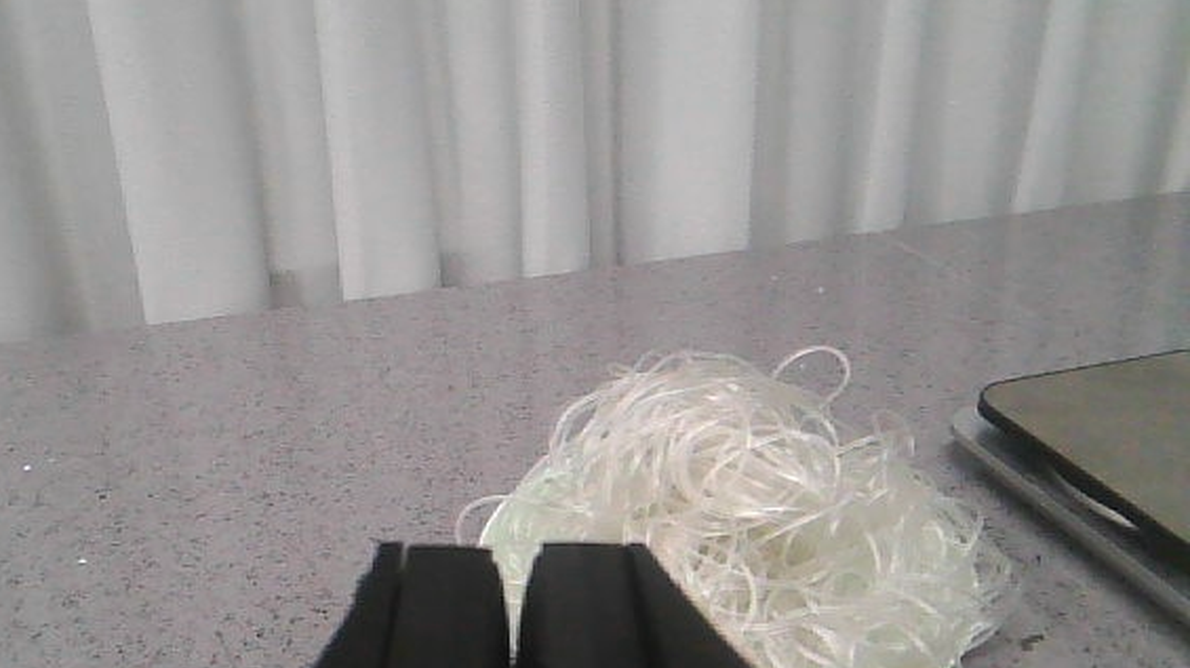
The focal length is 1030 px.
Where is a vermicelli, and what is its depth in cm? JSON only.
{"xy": [771, 517], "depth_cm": 33.8}
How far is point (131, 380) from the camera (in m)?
0.619
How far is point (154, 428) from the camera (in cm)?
56.0
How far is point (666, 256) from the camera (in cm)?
77.6
